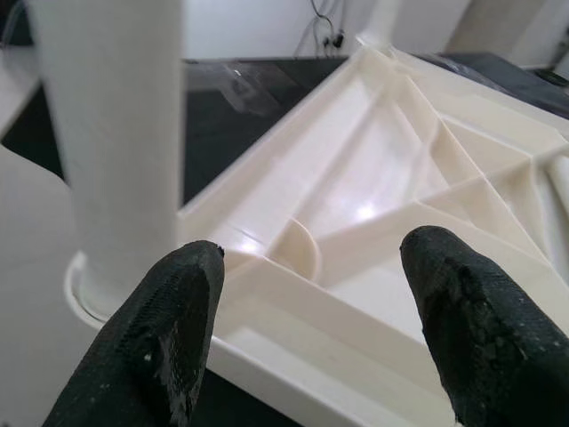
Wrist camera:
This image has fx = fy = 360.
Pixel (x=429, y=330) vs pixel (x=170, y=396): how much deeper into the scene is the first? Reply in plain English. Pixel (x=429, y=330) is farther from the camera than pixel (x=170, y=396) by 2.0cm.
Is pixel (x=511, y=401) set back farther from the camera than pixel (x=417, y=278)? No.
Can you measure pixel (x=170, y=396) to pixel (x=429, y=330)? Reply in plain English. distance from pixel (x=170, y=396) to pixel (x=429, y=330) is roughly 5.8cm
